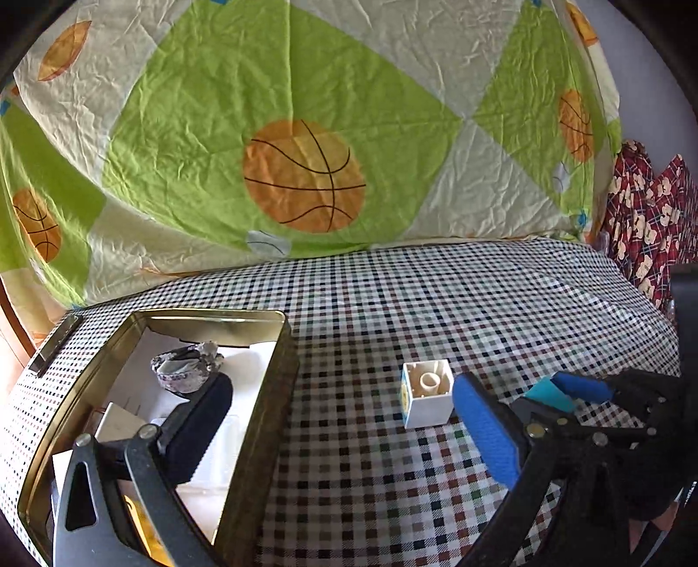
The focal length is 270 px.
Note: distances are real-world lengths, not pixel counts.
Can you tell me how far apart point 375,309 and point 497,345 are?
138 millimetres

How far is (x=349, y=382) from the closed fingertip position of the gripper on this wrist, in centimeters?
9.0

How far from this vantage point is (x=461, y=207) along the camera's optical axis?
0.37m

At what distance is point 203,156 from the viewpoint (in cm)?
26.9

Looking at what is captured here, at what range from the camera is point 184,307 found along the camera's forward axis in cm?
32.8

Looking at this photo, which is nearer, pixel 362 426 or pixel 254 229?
pixel 362 426

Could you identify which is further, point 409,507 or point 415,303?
point 415,303

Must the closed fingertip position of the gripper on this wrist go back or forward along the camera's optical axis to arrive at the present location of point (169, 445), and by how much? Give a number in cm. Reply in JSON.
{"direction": "back", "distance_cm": 7.2}

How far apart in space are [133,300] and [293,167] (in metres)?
0.34

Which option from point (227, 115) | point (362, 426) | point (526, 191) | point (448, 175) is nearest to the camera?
point (362, 426)

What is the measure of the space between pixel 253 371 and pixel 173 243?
0.864 feet

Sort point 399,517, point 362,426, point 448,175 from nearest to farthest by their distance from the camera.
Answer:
point 399,517 → point 362,426 → point 448,175

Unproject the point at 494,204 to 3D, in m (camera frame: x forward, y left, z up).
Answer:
(0.367, -0.253, 0.155)

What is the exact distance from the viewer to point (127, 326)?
0.22 metres

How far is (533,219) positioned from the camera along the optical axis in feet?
1.27

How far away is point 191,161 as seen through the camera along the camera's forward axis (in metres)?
0.27

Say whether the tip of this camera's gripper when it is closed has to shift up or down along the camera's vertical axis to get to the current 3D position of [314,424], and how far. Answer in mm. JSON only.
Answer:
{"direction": "down", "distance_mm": 59}

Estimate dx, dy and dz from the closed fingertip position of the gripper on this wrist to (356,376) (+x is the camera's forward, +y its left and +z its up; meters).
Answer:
(0.088, -0.013, -0.031)

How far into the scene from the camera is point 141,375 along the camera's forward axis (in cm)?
20.6

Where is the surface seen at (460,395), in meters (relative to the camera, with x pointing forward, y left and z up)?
(0.100, -0.051, -0.041)

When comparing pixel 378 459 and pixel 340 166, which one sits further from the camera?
pixel 340 166

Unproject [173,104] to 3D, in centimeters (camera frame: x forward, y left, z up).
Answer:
(21.5, 20.9, 24.2)

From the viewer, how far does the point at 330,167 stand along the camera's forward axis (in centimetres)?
30.9

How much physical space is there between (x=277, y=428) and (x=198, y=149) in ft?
1.06

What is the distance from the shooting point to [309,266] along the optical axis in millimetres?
390

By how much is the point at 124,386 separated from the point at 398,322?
296mm

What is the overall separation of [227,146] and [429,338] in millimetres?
320
